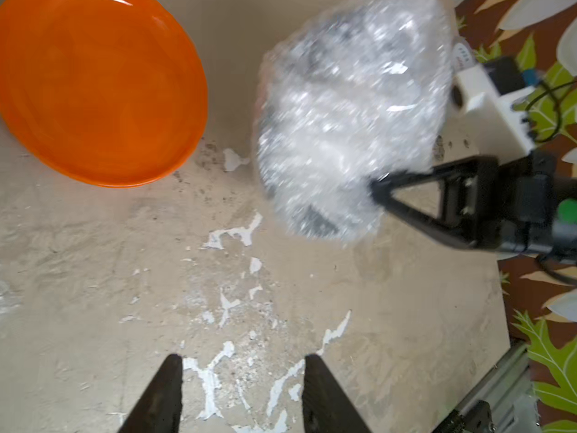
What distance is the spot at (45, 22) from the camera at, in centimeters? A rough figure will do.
18 centimeters
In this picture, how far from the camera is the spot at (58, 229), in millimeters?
195 millimeters
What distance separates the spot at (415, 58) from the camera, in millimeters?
204 millimeters
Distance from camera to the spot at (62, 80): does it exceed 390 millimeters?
no
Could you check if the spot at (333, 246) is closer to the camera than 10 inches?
no
